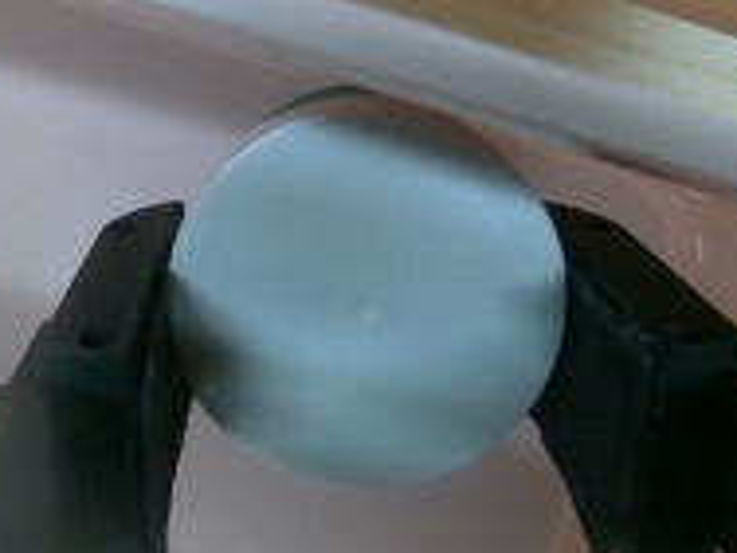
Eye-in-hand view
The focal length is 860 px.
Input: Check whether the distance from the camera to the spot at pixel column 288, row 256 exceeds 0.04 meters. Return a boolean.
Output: true
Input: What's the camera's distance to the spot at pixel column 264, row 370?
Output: Roughly 0.084 meters.
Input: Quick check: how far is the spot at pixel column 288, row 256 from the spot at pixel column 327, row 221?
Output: I'd say 0.005 meters.
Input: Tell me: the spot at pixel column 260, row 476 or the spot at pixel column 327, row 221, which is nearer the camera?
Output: The spot at pixel column 327, row 221.
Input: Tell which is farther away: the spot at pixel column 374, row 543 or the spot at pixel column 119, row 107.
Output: Farther: the spot at pixel column 374, row 543
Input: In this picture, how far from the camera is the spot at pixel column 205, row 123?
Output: About 0.165 meters.
